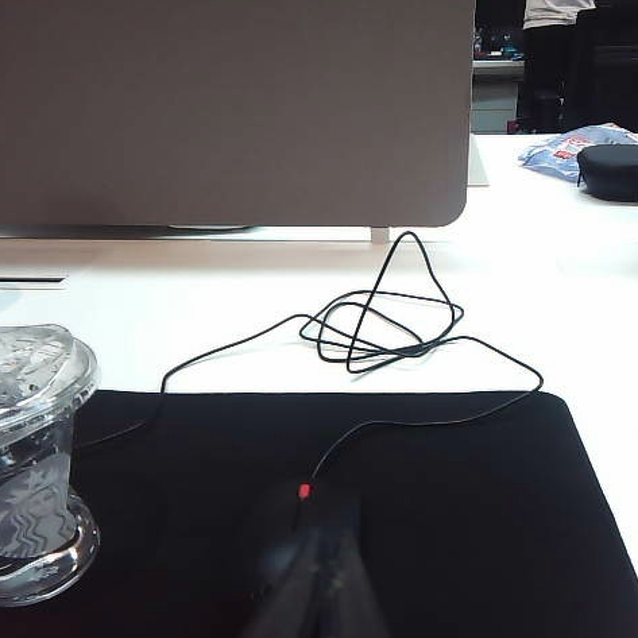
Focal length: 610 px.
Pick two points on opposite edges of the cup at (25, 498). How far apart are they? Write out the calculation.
True size ~ 12.6 cm
Edges: (25, 325), (25, 604)
Size in pixels = 604 - 325 = 279 px
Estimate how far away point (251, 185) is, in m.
0.703
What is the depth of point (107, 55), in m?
0.648
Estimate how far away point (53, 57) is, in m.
0.653
